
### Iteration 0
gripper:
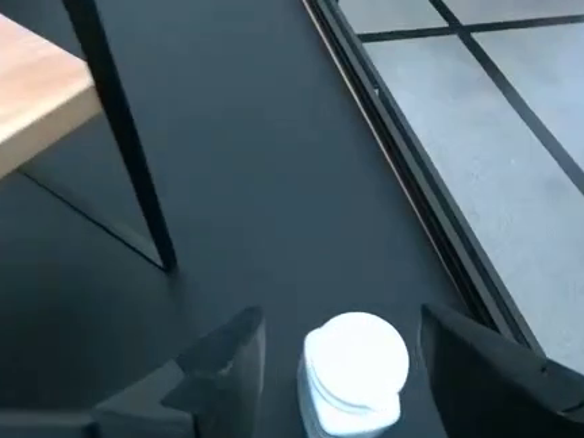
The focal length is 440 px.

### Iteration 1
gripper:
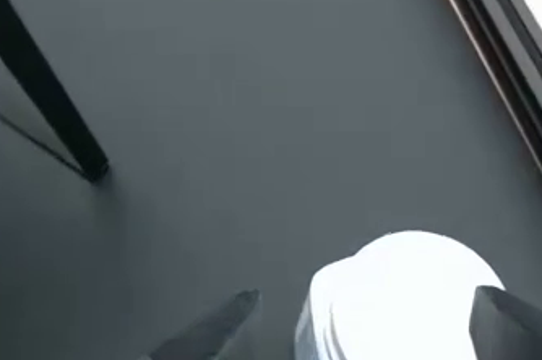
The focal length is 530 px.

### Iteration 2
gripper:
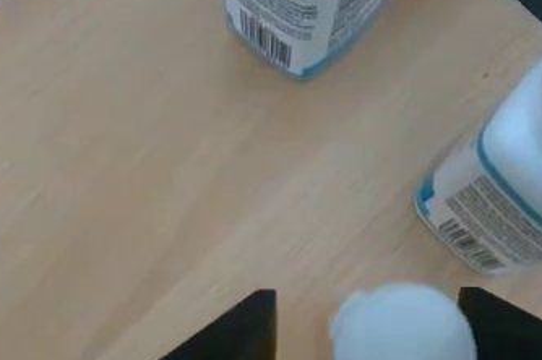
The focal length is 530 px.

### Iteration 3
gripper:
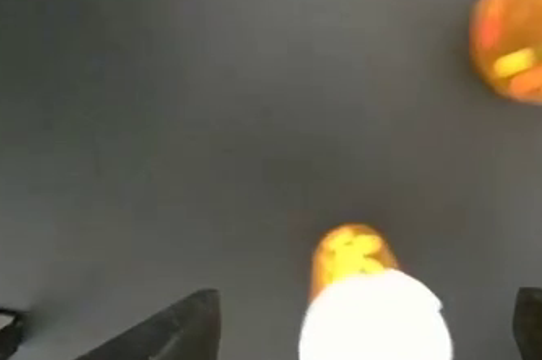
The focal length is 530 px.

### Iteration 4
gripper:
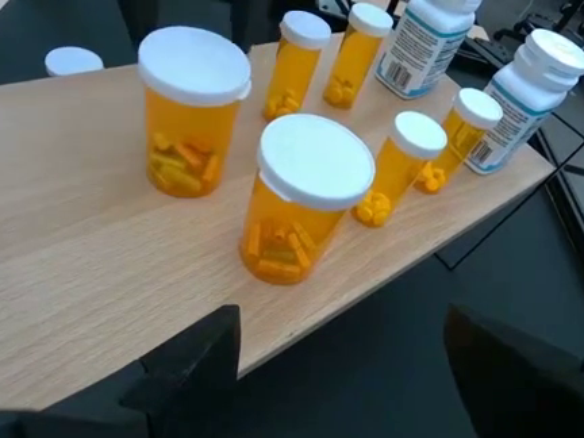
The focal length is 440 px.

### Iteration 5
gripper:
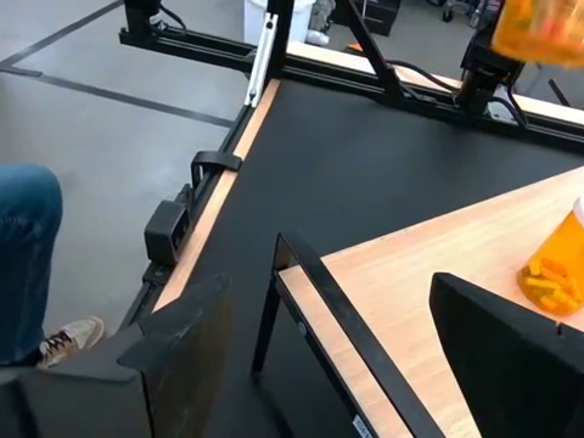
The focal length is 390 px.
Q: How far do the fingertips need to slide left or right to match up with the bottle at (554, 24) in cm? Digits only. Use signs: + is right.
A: 8.2
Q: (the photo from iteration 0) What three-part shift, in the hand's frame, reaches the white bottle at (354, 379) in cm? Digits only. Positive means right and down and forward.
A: (1.1, 5.2, 4.4)
